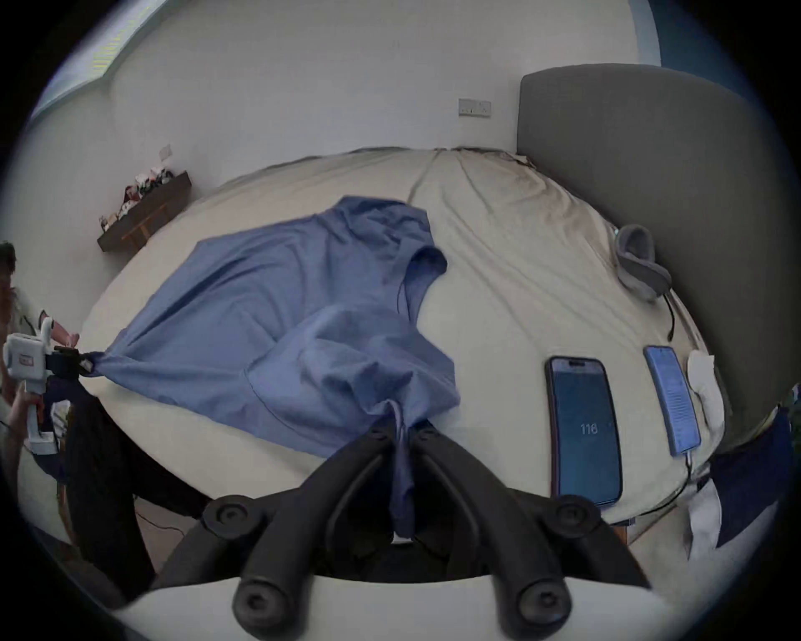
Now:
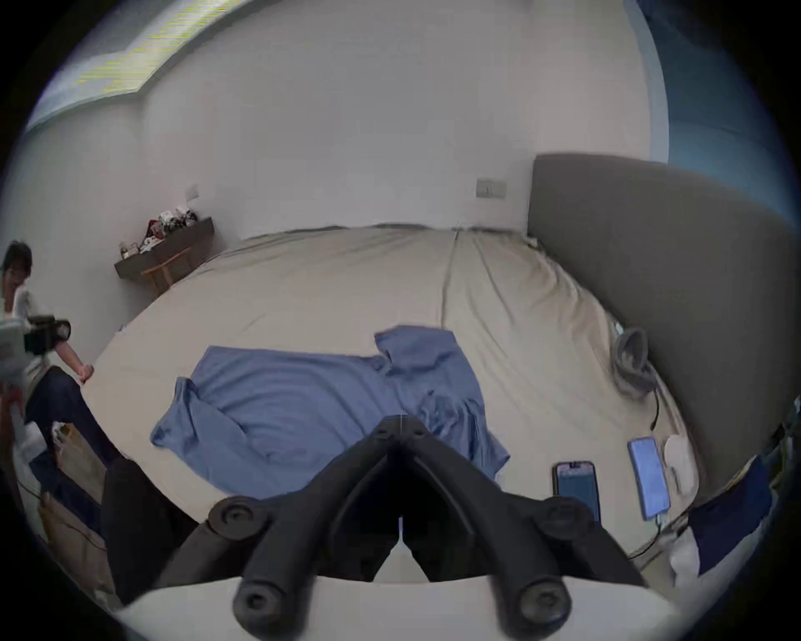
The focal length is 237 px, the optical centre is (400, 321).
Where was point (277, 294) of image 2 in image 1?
[241, 216]
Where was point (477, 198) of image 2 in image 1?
[459, 117]
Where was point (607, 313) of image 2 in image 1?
[604, 219]
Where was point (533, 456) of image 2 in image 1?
[521, 344]
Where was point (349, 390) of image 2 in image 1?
[290, 277]
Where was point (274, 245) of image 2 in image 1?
[248, 182]
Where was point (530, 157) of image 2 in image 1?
[516, 79]
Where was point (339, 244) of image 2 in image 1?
[312, 169]
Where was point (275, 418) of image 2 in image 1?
[211, 316]
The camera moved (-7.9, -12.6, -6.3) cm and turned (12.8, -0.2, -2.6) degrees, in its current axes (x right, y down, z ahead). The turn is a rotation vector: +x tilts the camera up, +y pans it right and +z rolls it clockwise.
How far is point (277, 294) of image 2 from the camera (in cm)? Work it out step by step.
Same point in image 1: (241, 216)
Lens distortion: too large to triangulate
Depth by eye ≈ 72.6 cm
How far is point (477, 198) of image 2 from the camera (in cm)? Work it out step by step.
Same point in image 1: (459, 117)
Lens distortion: too large to triangulate
Depth by eye ≈ 122.4 cm
